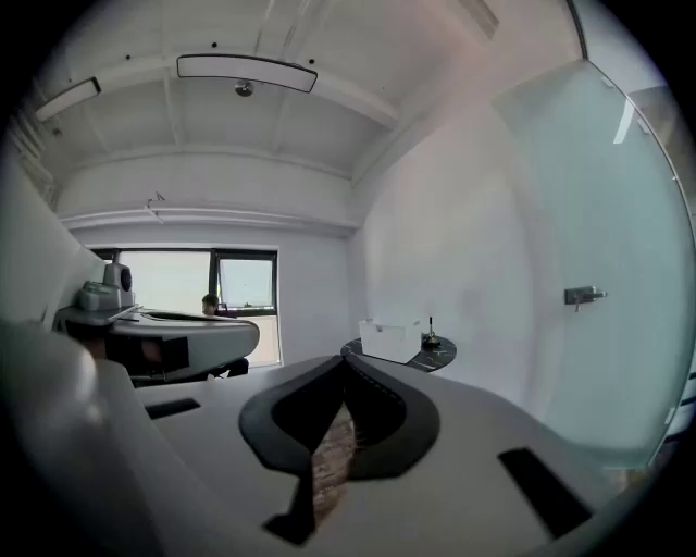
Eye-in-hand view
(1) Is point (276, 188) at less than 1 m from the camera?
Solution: No
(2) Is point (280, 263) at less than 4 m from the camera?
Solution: Yes
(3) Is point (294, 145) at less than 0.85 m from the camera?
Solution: No
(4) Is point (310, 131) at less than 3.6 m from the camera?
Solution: Yes
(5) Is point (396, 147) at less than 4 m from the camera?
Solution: Yes
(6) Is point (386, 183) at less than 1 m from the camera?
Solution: No
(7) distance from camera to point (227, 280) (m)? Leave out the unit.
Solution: 2.04
